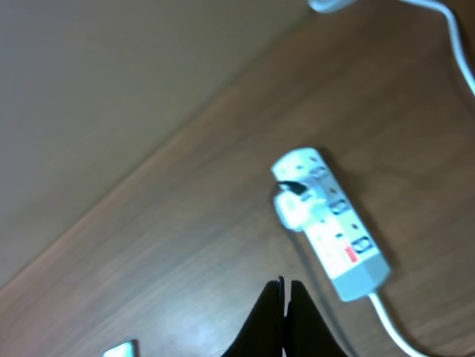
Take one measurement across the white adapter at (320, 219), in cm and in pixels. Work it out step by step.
Real span ~ 20.6 cm
Endpoints: (282, 157), (367, 294)
Span in the image = sqrt((367 - 282)**2 + (294 - 157)**2) = 161 px
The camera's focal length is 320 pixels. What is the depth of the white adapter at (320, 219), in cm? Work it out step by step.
Distance from the camera = focal length * real span / span in the image = 320 * 20.6 / 161 = 40.9 cm
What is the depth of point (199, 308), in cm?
46.9
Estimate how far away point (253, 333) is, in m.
0.063
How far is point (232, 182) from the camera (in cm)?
51.0
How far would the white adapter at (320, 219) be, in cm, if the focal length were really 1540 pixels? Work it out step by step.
Distance from the camera = focal length * real span / span in the image = 1540 * 20.6 / 161 = 197.0 cm
